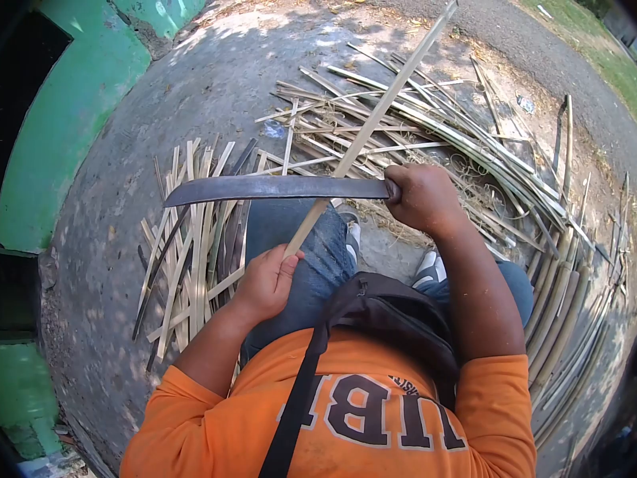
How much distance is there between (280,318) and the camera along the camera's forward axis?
0.388m

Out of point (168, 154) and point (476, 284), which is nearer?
point (476, 284)

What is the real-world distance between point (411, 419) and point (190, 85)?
1.470 metres

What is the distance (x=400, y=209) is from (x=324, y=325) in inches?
7.20

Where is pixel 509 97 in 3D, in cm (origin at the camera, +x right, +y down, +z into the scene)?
(92.2, -69.9, 76.4)

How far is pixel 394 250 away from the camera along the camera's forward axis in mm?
749

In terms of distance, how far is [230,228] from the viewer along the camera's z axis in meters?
0.790

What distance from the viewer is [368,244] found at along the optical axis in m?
0.767

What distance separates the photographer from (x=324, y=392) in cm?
24.2

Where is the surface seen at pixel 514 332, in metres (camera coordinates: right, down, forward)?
(0.261, 0.123, 0.231)

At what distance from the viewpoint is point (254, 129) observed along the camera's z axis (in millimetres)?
848

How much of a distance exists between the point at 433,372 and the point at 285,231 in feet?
1.049

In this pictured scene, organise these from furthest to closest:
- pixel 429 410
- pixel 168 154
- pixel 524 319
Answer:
pixel 168 154, pixel 524 319, pixel 429 410

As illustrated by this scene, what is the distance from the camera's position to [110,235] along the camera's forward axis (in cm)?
80.1

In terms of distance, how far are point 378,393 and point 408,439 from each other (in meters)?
0.083

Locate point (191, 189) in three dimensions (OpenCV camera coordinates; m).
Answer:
(-0.145, -0.057, 0.250)

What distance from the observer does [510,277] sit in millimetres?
307

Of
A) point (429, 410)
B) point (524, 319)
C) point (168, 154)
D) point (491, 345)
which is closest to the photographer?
point (429, 410)

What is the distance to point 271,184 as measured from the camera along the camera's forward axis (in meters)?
0.282

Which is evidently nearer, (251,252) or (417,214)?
(417,214)

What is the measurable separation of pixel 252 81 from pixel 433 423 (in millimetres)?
1241

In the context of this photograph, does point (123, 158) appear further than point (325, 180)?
Yes

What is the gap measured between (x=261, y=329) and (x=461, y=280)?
33.0 cm
